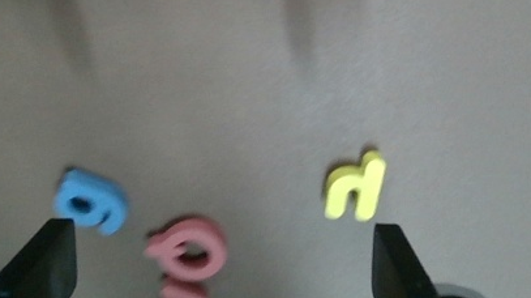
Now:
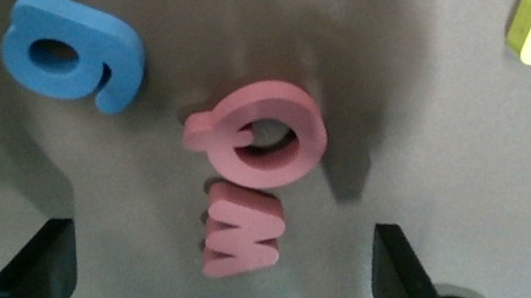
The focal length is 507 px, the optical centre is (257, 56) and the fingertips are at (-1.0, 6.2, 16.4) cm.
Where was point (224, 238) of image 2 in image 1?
out of view
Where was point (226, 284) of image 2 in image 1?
out of view
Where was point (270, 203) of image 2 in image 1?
[197, 291]
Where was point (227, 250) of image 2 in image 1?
out of view
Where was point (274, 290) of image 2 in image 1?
out of view
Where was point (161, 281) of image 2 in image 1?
out of view
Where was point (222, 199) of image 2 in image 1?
[169, 286]
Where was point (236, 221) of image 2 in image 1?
out of view
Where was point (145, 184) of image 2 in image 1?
[123, 277]
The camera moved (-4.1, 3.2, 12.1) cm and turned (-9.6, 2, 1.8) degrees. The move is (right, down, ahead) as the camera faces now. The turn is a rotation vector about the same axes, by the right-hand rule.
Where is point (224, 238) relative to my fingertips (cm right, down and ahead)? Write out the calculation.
Same point in image 1: out of view, so can't triangulate
Depth ≈ 15.5 cm
Right of the camera = (x - centre x) * depth / focal length = (224 - 257) * 15.5 / 507 = -1.0 cm
Down from the camera = (y - centre y) * depth / focal length = (238 - 56) * 15.5 / 507 = 5.6 cm
Offset = (right, down, depth) - fingertips = (-1.0, 5.6, 15.5) - (-1.0, 6.2, 16.4) = (0.0, -0.6, -0.9) cm
If I closed now, would that point be between the fingertips? yes
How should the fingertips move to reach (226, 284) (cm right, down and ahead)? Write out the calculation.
Same point in image 1: out of view, so can't triangulate
Depth ≈ 17.8 cm
Right of the camera = (x - centre x) * depth / focal length = (226 - 257) * 17.8 / 507 = -1.1 cm
Down from the camera = (y - centre y) * depth / focal length = (284 - 56) * 17.8 / 507 = 8.0 cm
Offset = (right, down, depth) - fingertips = (-1.1, 8.0, 17.8) - (-1.0, 6.2, 16.4) = (-0.1, 1.8, 1.4) cm
If I closed now, would that point be between the fingertips? no
